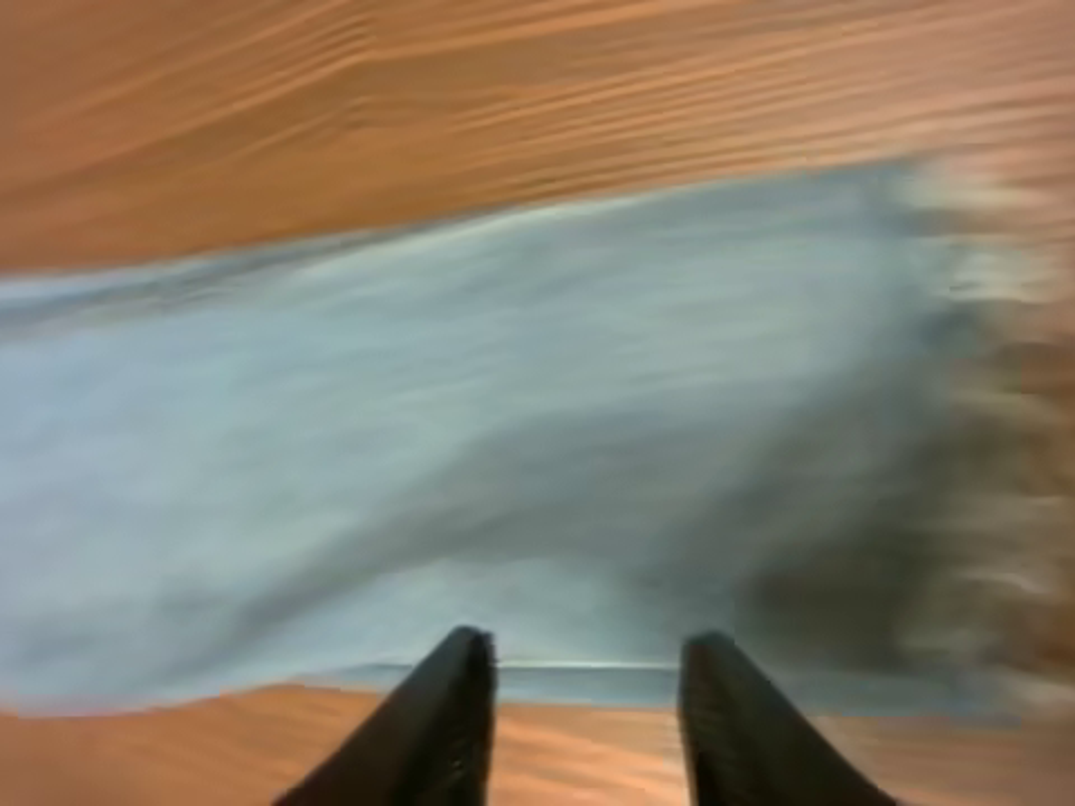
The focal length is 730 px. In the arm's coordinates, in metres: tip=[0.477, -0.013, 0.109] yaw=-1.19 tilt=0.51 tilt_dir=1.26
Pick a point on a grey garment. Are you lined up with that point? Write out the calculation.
Grey garment: pixel (563, 424)
Where the gripper would land: (752, 484)
Gap right in the image: about -0.058 m
Gap up in the image: about 0.014 m
Image right, in the arm's axes = (cos(yaw), sin(yaw)) = (cos(-1.19), sin(-1.19)) = (0.372, -0.928)
Image up, in the arm's axes = (-sin(yaw), cos(yaw)) = (0.928, 0.372)
Move = gap right * image right + gap up * image up = -0.058 * (0.372, -0.928) + 0.014 * (0.928, 0.372) = (-0.009, 0.059) m
Target = tip + move = (0.477, -0.013) + (-0.009, 0.059) = (0.468, 0.046) m
Distance to move = sqrt((-0.009)^2 + 0.059^2) = 0.060 m
Lined up (within 0.02 m)? 0.060 >= 0.02, so no
